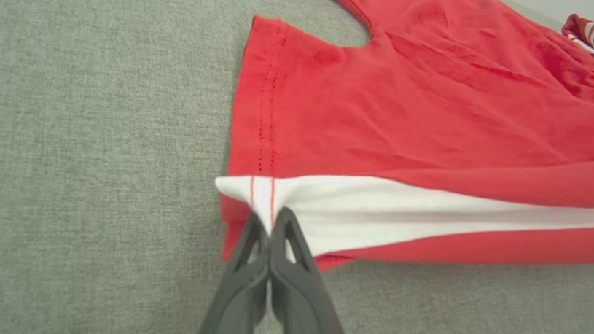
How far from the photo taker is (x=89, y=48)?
14.0 centimetres

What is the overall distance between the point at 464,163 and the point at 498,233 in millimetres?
54

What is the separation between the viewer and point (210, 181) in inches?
5.28

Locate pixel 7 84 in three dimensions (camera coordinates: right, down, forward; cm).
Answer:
(-10.5, -3.0, 11.8)

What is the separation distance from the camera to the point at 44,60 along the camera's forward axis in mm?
129

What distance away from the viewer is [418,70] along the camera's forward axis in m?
0.223

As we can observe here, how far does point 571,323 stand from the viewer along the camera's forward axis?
0.642ft

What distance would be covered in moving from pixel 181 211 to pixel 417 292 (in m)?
0.107

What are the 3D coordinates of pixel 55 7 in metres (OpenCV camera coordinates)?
(-0.103, -0.069, 0.143)

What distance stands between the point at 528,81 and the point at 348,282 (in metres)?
0.216

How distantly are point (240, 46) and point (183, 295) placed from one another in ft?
0.397

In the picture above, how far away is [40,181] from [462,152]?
7.65 inches

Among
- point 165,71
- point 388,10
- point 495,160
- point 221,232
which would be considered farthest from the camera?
point 388,10

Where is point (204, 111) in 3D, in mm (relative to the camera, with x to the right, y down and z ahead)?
(-39, -23, 148)

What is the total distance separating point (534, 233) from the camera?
153 millimetres

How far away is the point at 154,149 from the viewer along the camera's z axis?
131mm

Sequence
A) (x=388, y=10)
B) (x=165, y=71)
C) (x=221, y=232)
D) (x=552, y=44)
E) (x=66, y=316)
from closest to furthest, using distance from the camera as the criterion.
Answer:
(x=66, y=316), (x=221, y=232), (x=165, y=71), (x=388, y=10), (x=552, y=44)

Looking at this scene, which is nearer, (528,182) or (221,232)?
(221,232)

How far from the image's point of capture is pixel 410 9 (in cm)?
25.0

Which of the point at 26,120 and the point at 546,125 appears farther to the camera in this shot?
the point at 546,125

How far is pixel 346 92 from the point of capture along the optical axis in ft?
0.603

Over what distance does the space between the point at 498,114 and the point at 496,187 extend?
0.326 feet
